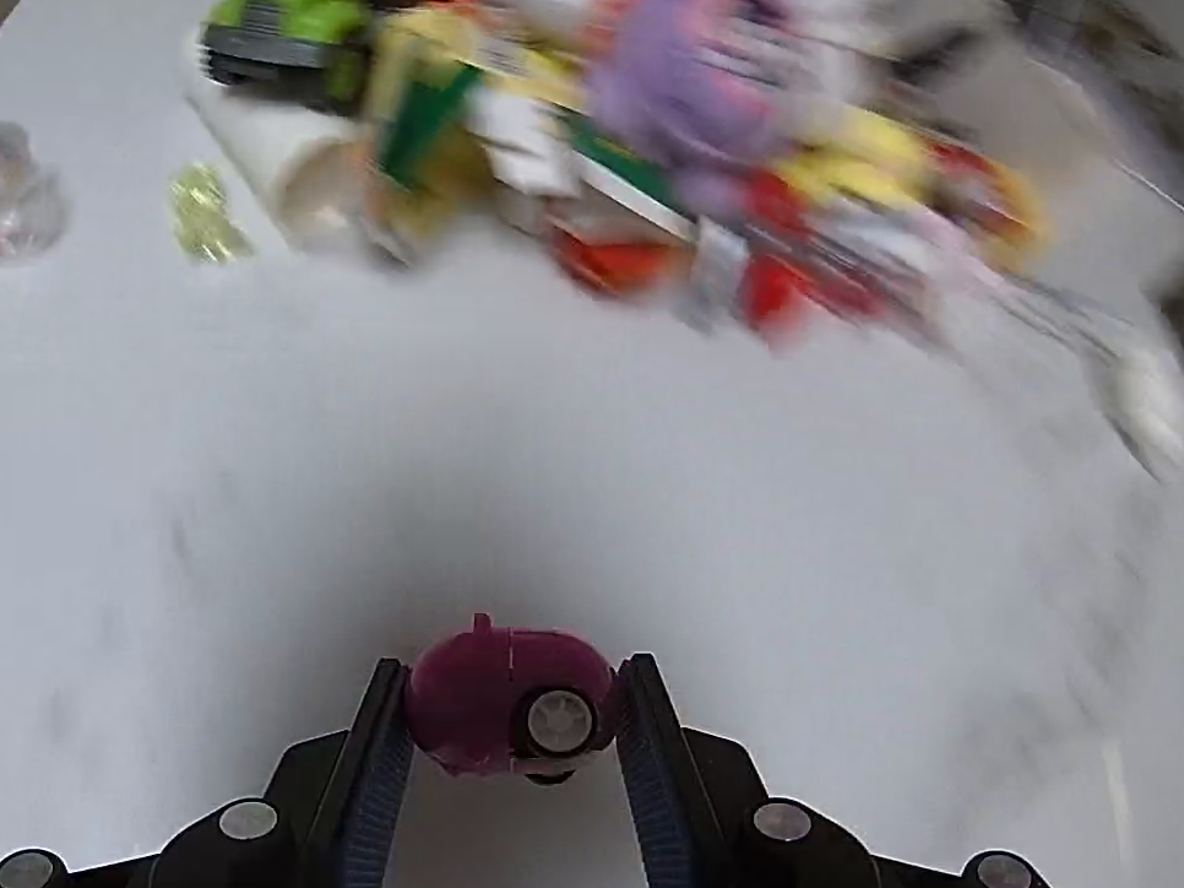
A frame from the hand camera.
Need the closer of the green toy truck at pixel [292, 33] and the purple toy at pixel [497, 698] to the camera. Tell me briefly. Looks like the purple toy.
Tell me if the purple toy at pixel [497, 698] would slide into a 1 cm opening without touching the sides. No
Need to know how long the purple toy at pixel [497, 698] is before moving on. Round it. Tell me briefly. close to 3 cm
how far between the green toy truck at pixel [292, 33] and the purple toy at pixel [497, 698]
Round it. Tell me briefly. 20 cm
